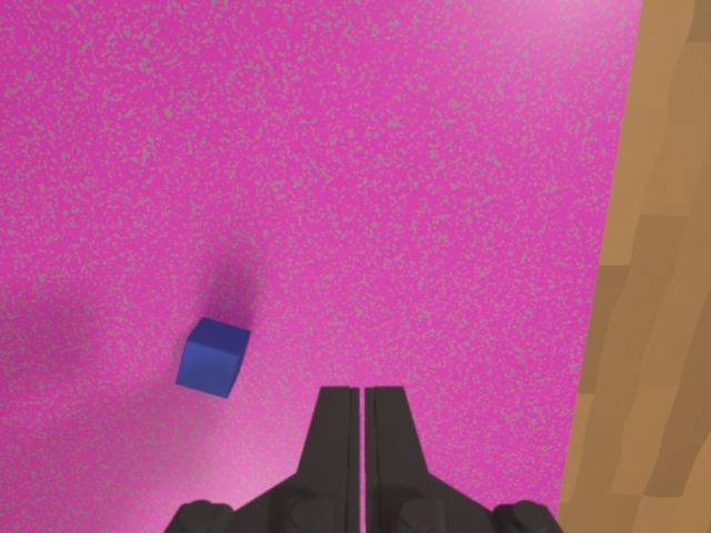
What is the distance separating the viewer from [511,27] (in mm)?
196

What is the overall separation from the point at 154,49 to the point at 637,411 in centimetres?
30.7

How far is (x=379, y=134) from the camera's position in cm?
21.1

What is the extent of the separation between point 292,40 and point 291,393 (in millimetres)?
178

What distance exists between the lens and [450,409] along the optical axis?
25.8 centimetres

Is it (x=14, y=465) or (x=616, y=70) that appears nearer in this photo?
(x=616, y=70)

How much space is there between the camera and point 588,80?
203 mm

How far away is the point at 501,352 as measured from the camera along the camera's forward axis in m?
0.246

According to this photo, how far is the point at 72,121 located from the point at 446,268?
0.617ft

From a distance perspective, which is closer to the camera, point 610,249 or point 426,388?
point 610,249

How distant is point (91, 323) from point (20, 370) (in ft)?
0.173

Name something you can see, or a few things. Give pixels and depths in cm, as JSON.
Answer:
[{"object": "cube", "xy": [212, 358], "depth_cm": 21.9}]

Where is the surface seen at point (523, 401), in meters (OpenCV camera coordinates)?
(0.093, 0.075, 0.256)

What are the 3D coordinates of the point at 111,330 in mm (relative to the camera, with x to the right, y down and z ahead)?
(-129, 34, 244)

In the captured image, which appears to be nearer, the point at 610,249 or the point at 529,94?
the point at 529,94

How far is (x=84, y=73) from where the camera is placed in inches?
8.02

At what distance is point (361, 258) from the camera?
9.05 inches

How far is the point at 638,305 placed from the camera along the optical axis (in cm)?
23.7
